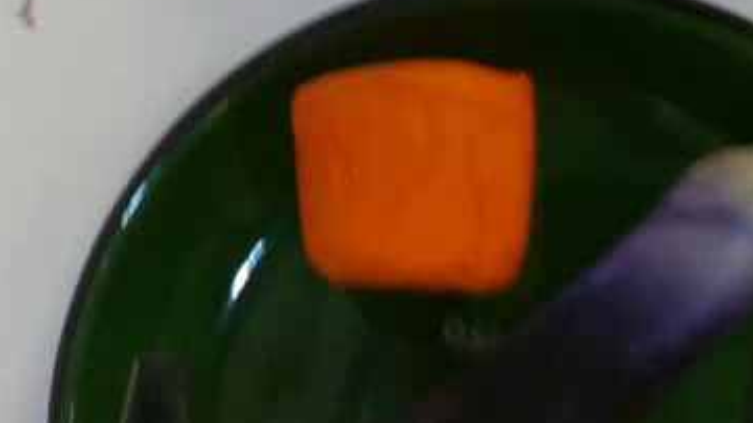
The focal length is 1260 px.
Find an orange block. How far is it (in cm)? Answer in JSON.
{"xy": [417, 176], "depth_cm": 28.5}
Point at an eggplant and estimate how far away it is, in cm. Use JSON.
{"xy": [603, 338], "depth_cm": 28.7}
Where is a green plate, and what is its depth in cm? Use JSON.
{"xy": [164, 294], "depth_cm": 34.3}
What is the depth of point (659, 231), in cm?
29.1
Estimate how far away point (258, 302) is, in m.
0.347
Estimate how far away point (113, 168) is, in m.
0.372
